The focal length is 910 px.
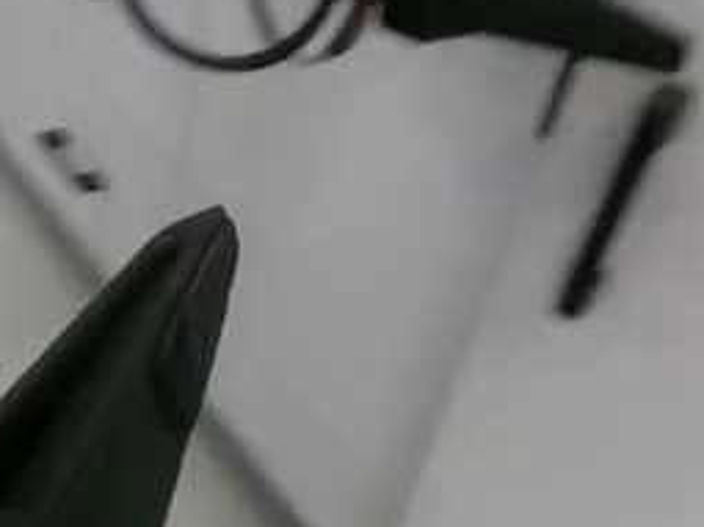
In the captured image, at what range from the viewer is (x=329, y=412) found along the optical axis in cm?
76.5

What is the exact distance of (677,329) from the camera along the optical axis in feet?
1.341

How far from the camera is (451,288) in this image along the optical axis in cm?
57.7

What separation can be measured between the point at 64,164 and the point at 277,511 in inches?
18.10

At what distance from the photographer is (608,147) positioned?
0.405m

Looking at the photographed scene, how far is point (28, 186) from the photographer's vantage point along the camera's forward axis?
1262 millimetres

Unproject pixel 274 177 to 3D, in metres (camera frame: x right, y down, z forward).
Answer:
(-0.057, -0.067, 0.724)

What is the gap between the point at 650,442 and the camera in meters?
0.440

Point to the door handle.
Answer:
(619,200)

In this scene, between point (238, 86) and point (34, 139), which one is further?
point (34, 139)

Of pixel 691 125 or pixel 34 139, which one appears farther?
pixel 34 139

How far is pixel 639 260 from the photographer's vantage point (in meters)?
0.415

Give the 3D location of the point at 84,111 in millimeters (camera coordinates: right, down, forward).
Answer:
(-269, -157, 990)

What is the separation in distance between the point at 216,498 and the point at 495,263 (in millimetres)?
512

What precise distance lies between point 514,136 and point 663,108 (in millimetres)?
129

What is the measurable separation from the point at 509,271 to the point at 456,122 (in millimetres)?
100

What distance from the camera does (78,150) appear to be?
1038 millimetres
